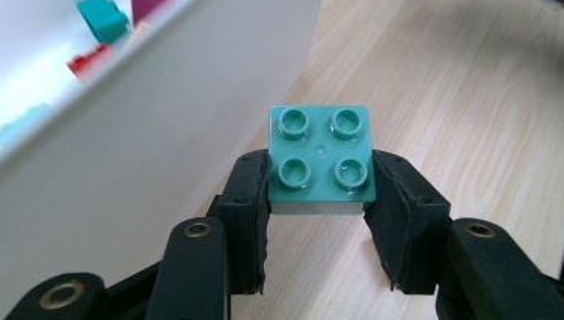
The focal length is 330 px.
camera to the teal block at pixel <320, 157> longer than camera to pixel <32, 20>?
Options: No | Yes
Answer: No
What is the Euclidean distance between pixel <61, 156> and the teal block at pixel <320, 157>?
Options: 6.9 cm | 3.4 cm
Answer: 6.9 cm
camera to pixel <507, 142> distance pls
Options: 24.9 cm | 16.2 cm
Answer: 24.9 cm
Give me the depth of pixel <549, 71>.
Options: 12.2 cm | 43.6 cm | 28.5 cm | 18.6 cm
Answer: 28.5 cm
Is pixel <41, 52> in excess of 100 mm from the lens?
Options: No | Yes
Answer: Yes
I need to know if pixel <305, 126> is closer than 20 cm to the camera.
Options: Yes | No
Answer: Yes
